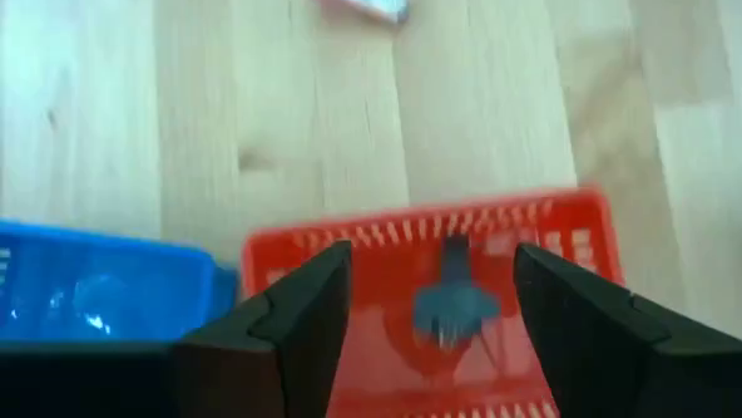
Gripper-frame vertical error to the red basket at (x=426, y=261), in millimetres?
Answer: Down by 57 millimetres.
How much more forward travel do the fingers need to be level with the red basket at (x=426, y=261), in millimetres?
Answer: 96 millimetres.
